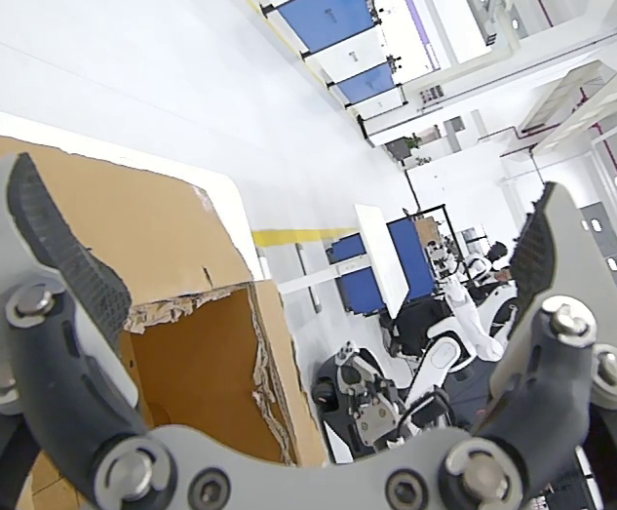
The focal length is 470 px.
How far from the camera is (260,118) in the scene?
3.389 m

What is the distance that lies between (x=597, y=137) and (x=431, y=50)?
309.7 cm

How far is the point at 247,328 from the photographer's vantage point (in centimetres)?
52.9

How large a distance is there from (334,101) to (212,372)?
21.323 ft

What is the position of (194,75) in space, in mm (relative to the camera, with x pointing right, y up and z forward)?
(-644, 997, 2494)

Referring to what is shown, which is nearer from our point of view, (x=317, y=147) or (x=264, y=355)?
(x=264, y=355)

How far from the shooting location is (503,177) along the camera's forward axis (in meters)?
7.490

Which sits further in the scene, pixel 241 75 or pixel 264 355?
pixel 241 75

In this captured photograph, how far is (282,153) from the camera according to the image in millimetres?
3633

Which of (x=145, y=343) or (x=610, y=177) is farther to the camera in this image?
(x=610, y=177)

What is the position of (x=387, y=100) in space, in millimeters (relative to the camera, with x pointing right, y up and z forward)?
(1264, 2426, 7157)

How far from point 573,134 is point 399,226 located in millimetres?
5504

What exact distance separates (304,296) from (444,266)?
111.0 centimetres

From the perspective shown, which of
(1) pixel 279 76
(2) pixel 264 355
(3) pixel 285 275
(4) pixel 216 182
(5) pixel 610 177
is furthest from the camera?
(5) pixel 610 177

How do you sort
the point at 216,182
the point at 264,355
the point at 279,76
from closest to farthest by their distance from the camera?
the point at 264,355, the point at 216,182, the point at 279,76

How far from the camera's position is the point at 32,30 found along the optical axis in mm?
1417

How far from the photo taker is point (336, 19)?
482.2cm

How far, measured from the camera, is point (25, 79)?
1.353m

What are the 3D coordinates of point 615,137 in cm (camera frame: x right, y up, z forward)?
(503.7, 187.0, 731.3)

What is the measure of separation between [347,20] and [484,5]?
10.470ft

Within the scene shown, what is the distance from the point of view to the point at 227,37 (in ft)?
10.496

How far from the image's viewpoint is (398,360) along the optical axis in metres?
5.130

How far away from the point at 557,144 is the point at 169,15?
278.42 inches
